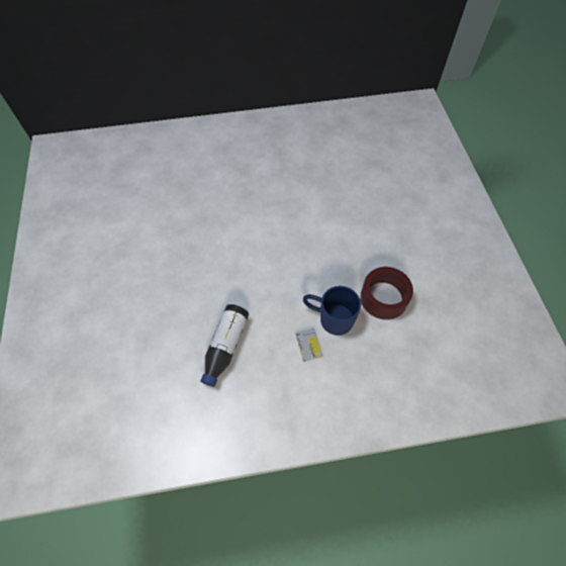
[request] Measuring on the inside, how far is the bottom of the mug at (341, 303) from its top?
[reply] 7.1 centimeters.
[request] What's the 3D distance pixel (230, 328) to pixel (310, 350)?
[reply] 16.4 centimeters.
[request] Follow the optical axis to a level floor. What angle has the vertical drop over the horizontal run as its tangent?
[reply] 61°.
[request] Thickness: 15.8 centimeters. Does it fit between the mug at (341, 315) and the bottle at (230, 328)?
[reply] No.
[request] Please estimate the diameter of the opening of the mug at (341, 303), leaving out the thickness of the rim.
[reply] 7.0 centimeters.
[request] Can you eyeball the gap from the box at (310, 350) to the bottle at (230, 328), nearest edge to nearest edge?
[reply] 10.1 centimeters.
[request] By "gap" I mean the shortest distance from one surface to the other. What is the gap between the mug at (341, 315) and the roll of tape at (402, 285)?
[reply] 2.6 centimeters.
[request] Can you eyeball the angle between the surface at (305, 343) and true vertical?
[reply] 89°.
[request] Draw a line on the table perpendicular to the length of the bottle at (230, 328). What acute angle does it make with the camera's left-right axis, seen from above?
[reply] 18°.
